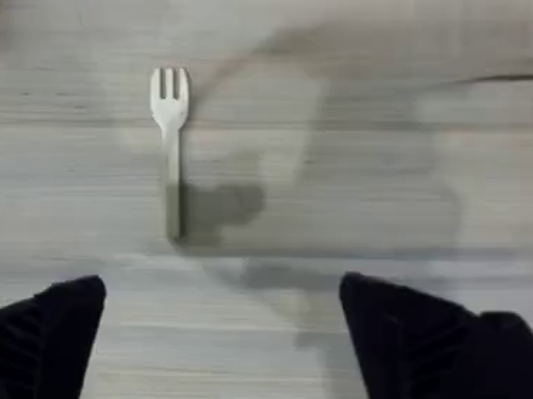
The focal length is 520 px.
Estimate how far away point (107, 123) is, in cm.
35.0
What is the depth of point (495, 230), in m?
0.35
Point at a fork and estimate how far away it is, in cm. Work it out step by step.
Position in the image: (169, 79)
Opposite edges: (169, 69), (169, 238)
Apparent span = 238 − 69 = 169 px
Real span ≈ 11.2 cm
Depth = focal length × real span ÷ apparent span = 520 × 11.2 ÷ 169 = 34.5 cm
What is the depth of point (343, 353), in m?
0.38
